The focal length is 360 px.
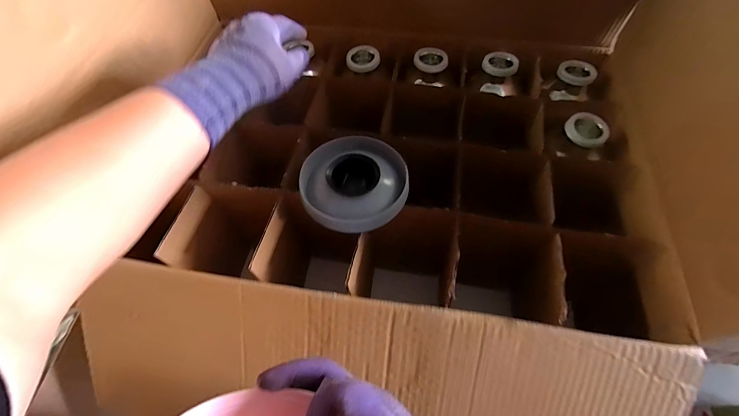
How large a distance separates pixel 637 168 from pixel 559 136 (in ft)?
0.37

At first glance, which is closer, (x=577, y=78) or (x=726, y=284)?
(x=726, y=284)

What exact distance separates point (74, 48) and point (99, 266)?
1.031ft

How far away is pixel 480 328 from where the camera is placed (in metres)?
0.37

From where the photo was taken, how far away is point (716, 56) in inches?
16.91

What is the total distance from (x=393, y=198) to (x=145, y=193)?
0.26m

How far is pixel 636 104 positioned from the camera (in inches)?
20.96

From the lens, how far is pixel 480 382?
1.272ft

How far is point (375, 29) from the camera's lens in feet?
2.21

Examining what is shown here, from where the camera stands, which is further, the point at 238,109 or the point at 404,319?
the point at 404,319

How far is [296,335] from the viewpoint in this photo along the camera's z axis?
412 mm

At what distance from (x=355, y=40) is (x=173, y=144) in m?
0.47

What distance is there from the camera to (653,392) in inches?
14.60

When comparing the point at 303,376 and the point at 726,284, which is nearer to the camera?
the point at 303,376

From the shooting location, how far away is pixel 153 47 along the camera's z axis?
1.754 feet

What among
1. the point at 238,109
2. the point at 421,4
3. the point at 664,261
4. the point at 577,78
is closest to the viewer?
the point at 238,109

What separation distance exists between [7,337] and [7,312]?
0.61 inches

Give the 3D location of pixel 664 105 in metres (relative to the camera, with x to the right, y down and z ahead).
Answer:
(0.396, -0.138, 0.480)

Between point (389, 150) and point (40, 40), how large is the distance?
402 mm

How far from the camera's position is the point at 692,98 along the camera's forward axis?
0.44 meters

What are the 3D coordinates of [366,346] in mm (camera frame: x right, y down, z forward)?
(-3, 157, 405)

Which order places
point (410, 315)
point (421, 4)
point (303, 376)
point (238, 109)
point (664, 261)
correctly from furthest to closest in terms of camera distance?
point (421, 4) → point (664, 261) → point (410, 315) → point (238, 109) → point (303, 376)

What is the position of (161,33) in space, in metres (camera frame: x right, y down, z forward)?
(-0.316, -0.265, 0.544)
